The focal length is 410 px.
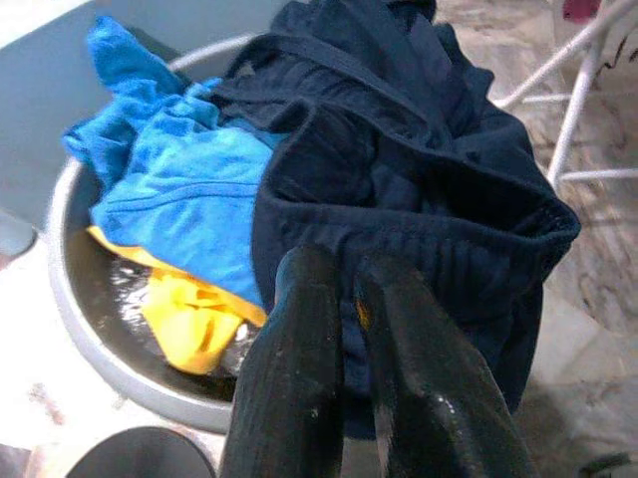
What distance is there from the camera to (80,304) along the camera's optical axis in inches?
9.45

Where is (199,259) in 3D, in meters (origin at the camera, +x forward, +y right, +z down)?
(0.218, -0.065, 0.010)

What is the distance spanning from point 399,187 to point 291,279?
0.13m

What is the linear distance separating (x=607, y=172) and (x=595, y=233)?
147 mm

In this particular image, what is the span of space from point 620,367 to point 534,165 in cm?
69.5

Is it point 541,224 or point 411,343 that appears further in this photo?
point 541,224

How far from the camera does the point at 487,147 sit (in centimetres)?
23.2

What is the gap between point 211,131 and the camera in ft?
0.85

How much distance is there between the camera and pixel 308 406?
0.180ft

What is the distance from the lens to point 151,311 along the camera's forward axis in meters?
0.24

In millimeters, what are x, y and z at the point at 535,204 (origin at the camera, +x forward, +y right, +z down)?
(167, 90, -15)

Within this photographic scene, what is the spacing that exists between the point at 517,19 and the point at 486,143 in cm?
121.9

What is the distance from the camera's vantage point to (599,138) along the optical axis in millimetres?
934

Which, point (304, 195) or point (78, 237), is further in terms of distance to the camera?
point (78, 237)

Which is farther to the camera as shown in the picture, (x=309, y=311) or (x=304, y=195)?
(x=304, y=195)

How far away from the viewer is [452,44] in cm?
27.9

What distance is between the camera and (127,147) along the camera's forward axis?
31.6 cm
